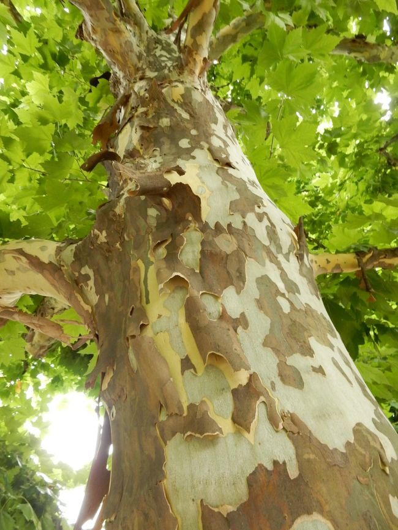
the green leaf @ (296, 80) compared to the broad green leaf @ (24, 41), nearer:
The green leaf.
